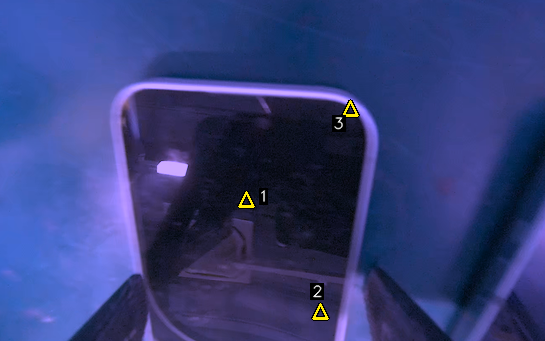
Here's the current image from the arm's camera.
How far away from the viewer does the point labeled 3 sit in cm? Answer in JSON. {"answer_cm": 7.6}
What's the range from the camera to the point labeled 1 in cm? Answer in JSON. {"answer_cm": 8.9}
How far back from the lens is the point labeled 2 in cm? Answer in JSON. {"answer_cm": 10.5}
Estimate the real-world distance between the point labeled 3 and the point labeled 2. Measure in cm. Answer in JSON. {"answer_cm": 6.7}
